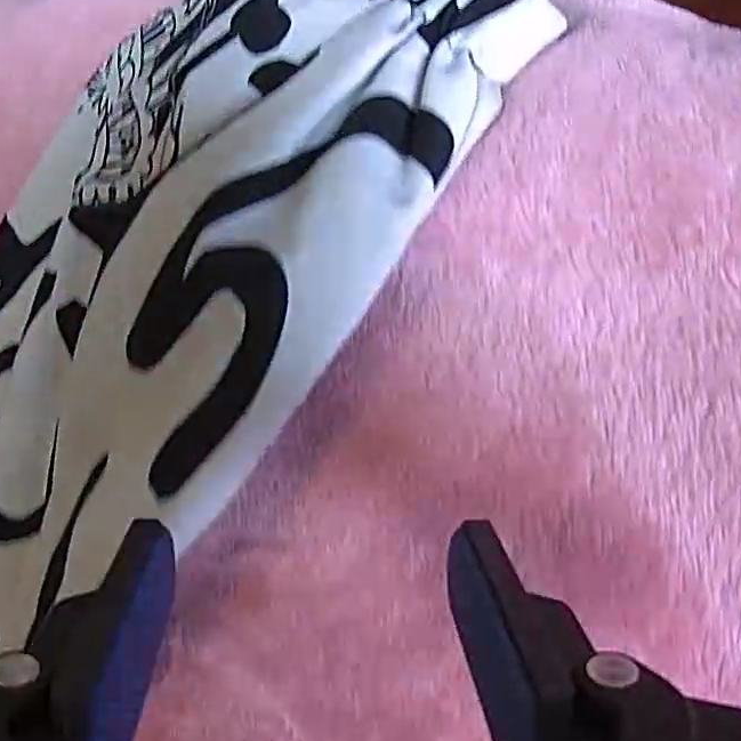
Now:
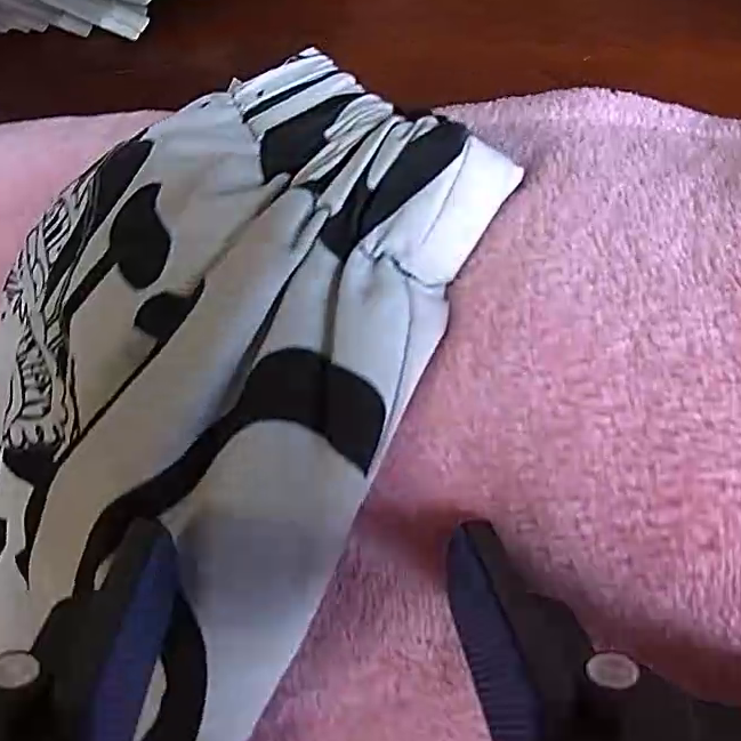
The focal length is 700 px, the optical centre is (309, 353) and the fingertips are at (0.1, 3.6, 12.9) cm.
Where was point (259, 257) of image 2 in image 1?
[366, 39]
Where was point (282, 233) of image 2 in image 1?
[387, 26]
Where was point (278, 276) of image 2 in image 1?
[381, 51]
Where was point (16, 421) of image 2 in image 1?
[90, 182]
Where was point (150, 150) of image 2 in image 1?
out of view
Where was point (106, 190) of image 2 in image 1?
out of view
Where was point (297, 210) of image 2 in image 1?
[400, 14]
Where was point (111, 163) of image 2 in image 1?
out of view
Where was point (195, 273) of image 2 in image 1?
[311, 46]
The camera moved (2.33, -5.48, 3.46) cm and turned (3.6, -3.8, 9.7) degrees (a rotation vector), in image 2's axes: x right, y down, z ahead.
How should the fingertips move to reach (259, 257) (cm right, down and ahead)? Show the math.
In image 1: (366, 39)
Lens distortion: too large to triangulate
Depth by eye ≈ 13.5 cm
Right of the camera = (x - centre x) × depth / focal length = (259 - 309) × 13.5 / 700 = -1.0 cm
Down from the camera = (y - centre y) × depth / focal length = (257 - 353) × 13.5 / 700 = -1.9 cm
From the fingertips = (right, down, depth) - fingertips = (-1.0, -1.9, 13.5) - (0.1, 3.6, 12.9) = (-1.1, -5.5, 0.6) cm
Would closing now pinch that exact spot? no
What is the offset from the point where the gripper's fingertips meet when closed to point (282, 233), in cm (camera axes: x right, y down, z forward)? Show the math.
In image 1: (387, 26)
Lens distortion: too large to triangulate
Depth by eye ≈ 13.5 cm
Right of the camera = (x - centre x) × depth / focal length = (282 - 309) × 13.5 / 700 = -0.5 cm
Down from the camera = (y - centre y) × depth / focal length = (233 - 353) × 13.5 / 700 = -2.3 cm
From the fingertips = (right, down, depth) - fingertips = (-0.5, -2.3, 13.5) - (0.1, 3.6, 12.9) = (-0.6, -5.9, 0.6) cm
Would closing now pinch that exact spot? no
